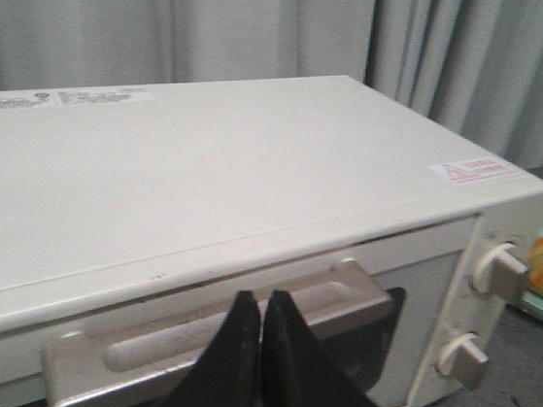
distance from camera to the surface at column 161, row 63 = 0.455 m
depth at the surface at column 540, row 137 = 0.747 m
point-to-point distance the surface at column 304, row 137–the surface at column 426, row 146 = 0.074 m
the surface at column 304, row 137 depth (from camera) = 0.282 m
